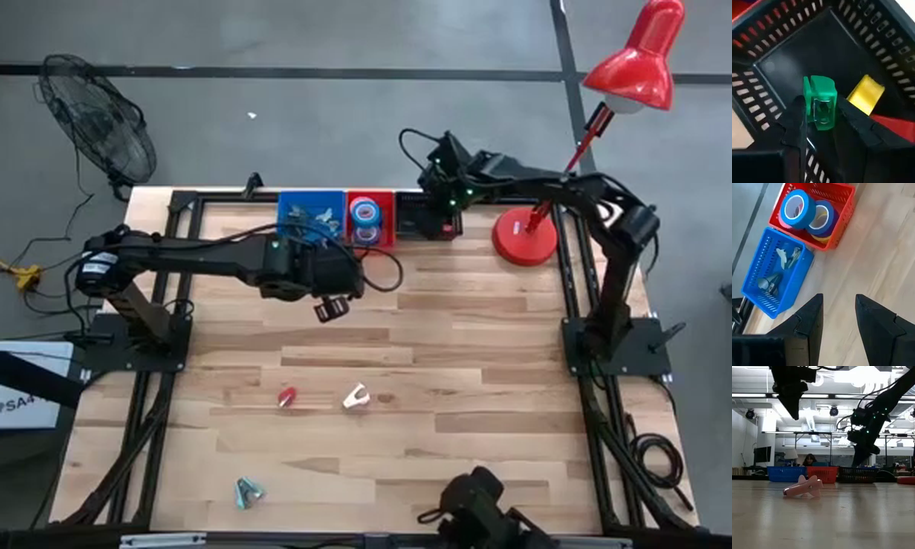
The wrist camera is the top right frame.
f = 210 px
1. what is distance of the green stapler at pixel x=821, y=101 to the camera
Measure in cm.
Somewhere near 9.0cm.
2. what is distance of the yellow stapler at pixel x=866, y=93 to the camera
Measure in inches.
Close to 5.8in.
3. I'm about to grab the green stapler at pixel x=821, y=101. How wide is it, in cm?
Approximately 1.4cm.
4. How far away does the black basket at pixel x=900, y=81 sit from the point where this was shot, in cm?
The depth is 15.6cm.
